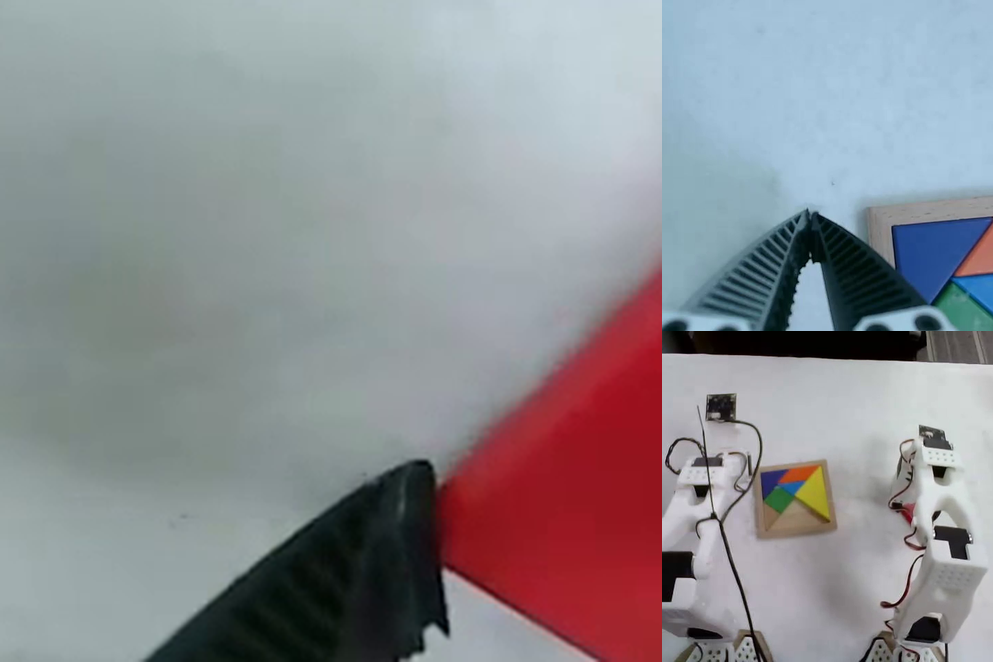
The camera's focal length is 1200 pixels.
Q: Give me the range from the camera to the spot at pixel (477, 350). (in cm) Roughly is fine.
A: 11
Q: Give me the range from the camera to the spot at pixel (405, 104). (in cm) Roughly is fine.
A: 10
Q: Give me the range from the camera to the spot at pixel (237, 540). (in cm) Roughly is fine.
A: 13
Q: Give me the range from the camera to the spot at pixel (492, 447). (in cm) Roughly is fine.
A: 12
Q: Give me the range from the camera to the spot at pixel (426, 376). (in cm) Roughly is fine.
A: 12
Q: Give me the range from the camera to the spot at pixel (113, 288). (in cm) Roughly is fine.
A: 12
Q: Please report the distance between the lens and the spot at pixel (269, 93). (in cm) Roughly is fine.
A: 10
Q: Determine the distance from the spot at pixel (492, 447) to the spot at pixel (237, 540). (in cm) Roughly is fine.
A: 3
